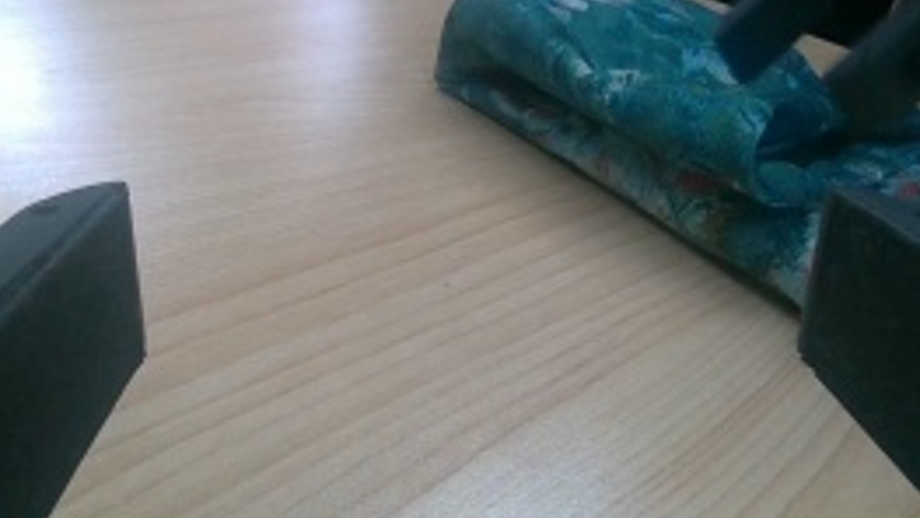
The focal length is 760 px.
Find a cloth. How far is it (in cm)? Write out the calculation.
Location: (638, 92)
Edge pixels: (689, 243), (767, 72)
Size in pixels = √((767 - 689)² + (243 - 72)²) = 188 px
Real size ≈ 6.5 cm
Depth = focal length × real size / size in pixels = 760 × 6.5 / 188 = 26.3 cm
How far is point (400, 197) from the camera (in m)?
0.254
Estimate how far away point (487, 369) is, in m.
0.188
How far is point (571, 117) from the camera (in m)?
0.286
